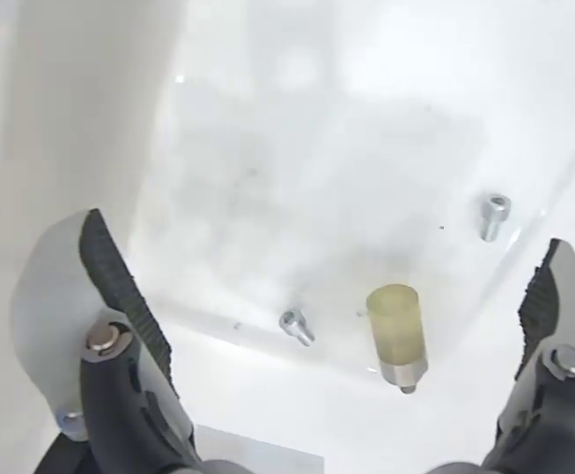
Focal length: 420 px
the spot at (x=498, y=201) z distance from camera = 18.4 cm.
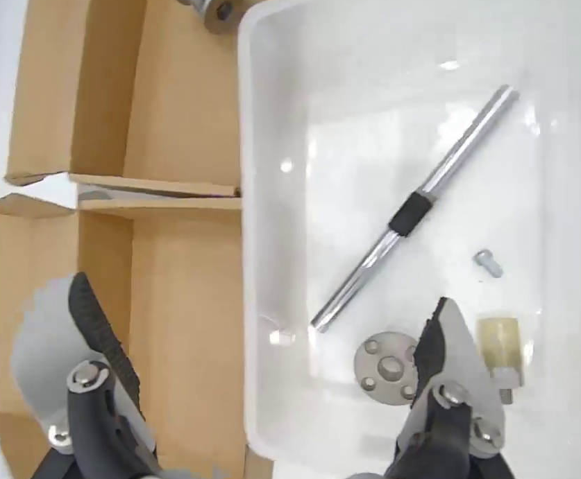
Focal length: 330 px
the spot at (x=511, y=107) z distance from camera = 25.4 cm.
